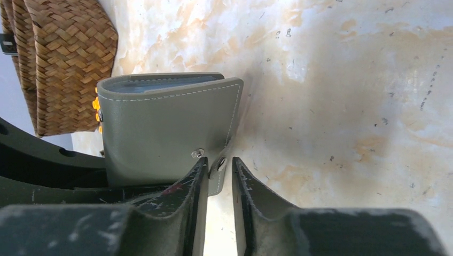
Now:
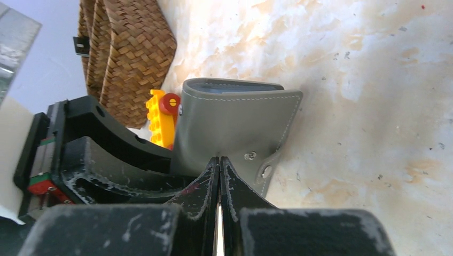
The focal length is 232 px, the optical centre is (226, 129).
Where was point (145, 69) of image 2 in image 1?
[85, 65]
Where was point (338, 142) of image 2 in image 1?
[289, 126]
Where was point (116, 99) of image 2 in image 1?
[58, 102]
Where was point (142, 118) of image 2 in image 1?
[94, 119]
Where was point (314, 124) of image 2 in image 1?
[264, 109]
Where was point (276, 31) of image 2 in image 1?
[216, 12]
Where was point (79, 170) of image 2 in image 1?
out of view
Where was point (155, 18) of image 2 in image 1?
[89, 6]
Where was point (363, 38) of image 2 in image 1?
[302, 12]
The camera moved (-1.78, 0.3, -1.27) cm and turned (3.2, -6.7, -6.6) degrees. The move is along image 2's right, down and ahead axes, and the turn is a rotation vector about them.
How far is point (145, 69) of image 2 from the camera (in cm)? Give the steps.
Match in image 1: (85, 65)
Lens distortion: small
Without the rotation = (85, 65) rotated by (-3.2, 6.7, 6.6) degrees = (128, 69)
Shift in x = 128 - 145 = -17 px
Pixels from centre = 128 - 226 = -98 px
Depth = (focal length × move right - pixels from centre × move ahead) / shift = (232 × (-1.78) - (-98) × (-1.27)) / (-17) = (-412.96 - 124.46) / (-17) = -537.42 / (-17) = 31.6 cm
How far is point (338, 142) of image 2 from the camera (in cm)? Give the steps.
Match in image 1: (289, 126)
Lens distortion: small
Without the rotation = (289, 126) rotated by (-3.2, 6.7, 6.6) degrees = (318, 148)
Shift in x = 318 - 338 = -20 px
Pixels from centre = 318 - 226 = 92 px
Depth = (focal length × move right - pixels from centre × move ahead) / shift = (232 × (-1.78) - 92 × (-1.27)) / (-20) = (-412.96 - (-116.84)) / (-20) = -296.12 / (-20) = 14.8 cm
